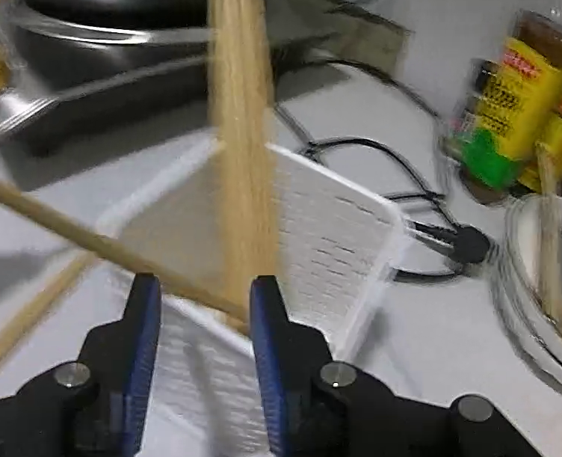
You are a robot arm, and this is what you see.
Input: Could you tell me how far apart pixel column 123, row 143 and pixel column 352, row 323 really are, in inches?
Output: 11.6 inches
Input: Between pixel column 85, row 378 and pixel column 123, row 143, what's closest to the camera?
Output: Pixel column 85, row 378
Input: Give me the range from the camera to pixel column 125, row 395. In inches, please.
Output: 3.0 inches
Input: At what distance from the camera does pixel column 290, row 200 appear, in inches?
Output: 9.1 inches
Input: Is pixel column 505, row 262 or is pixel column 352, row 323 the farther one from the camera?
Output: Pixel column 505, row 262
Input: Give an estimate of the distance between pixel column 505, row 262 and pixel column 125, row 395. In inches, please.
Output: 12.1 inches
